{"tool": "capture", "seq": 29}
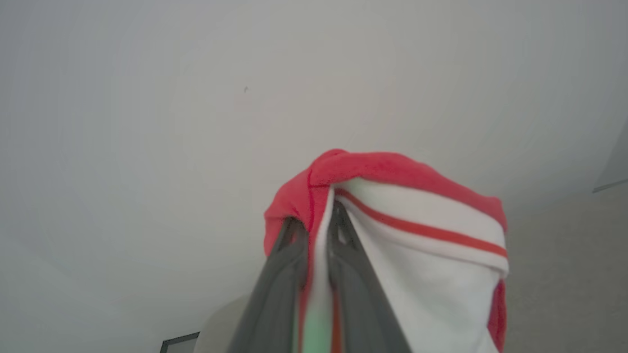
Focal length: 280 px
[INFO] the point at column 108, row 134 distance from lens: 17.7 inches
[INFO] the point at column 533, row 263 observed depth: 17.6 inches
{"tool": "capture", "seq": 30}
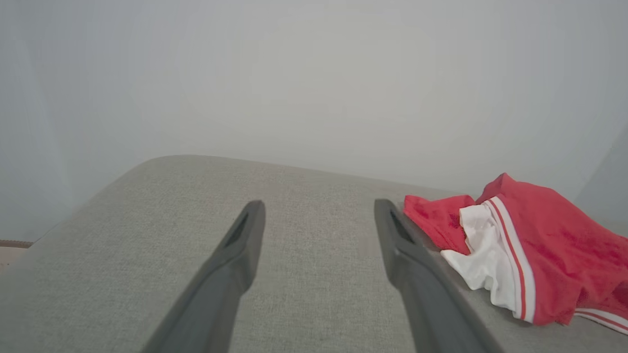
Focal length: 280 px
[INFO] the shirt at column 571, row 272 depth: 9.9 inches
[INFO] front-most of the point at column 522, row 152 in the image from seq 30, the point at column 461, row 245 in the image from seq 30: the point at column 461, row 245 in the image from seq 30
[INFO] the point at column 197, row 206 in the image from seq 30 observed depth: 14.1 inches
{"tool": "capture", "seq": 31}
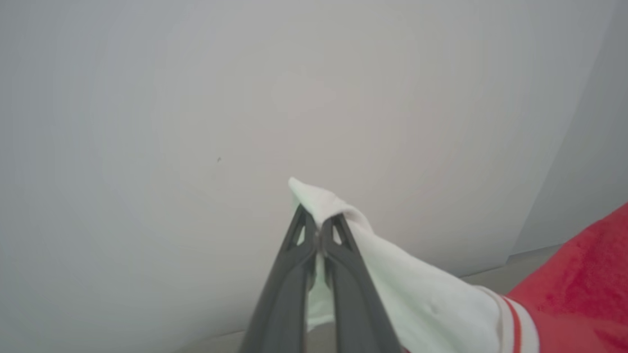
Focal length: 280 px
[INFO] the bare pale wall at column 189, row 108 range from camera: 16.1 inches
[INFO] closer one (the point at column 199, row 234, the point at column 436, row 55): the point at column 436, row 55
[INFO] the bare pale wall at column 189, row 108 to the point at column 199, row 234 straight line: 9.7 inches
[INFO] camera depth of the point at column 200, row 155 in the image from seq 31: 17.7 inches
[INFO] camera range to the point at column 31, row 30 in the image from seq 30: 20.3 inches
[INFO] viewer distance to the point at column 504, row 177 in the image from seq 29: 21.5 inches
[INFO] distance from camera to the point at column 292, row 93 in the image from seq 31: 16.5 inches
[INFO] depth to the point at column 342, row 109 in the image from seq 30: 22.6 inches
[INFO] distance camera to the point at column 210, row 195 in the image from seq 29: 21.1 inches
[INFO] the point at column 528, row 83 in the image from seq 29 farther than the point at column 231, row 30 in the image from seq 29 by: 2.5 inches
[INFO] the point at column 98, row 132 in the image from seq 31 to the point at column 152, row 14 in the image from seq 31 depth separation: 2.7 inches
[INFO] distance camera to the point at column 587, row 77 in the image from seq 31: 19.2 inches
